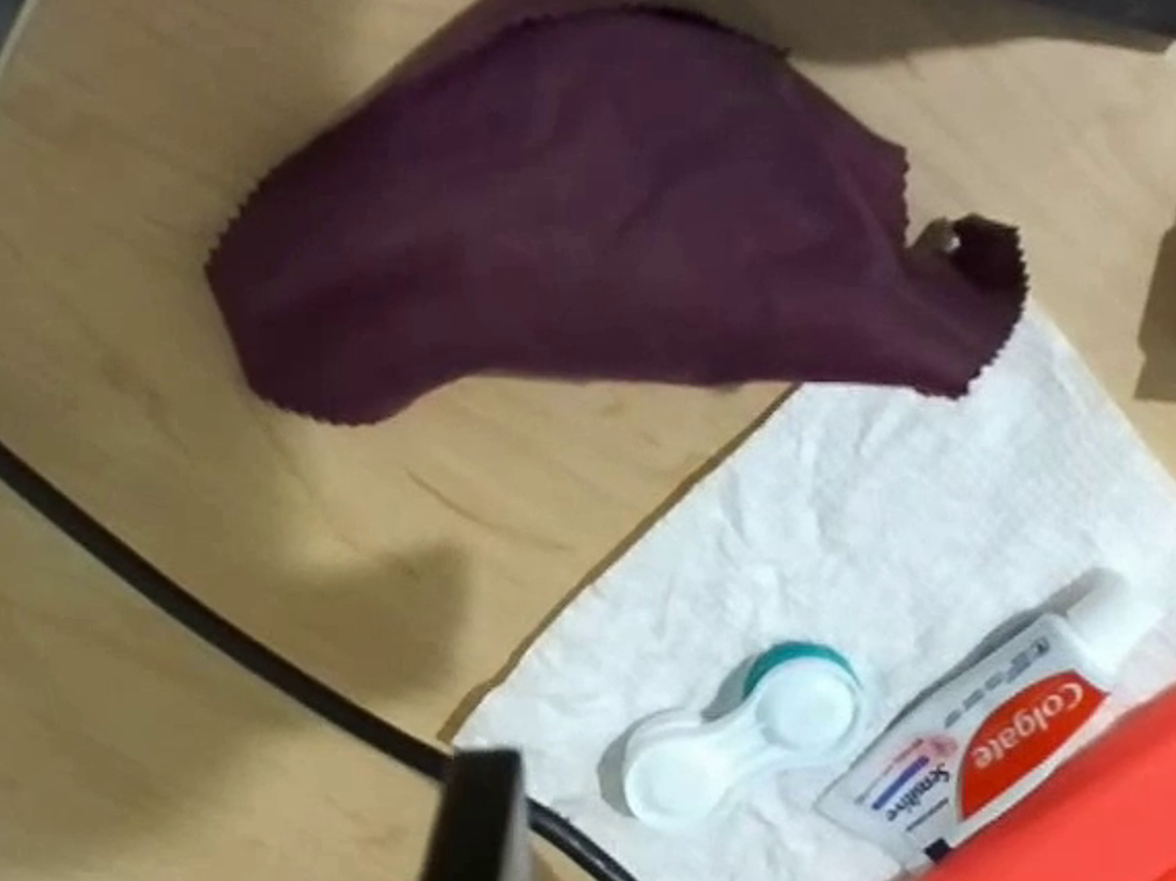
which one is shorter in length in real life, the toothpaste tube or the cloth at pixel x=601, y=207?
the toothpaste tube

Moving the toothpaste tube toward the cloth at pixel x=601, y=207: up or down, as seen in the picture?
up

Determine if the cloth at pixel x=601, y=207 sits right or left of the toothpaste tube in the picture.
left

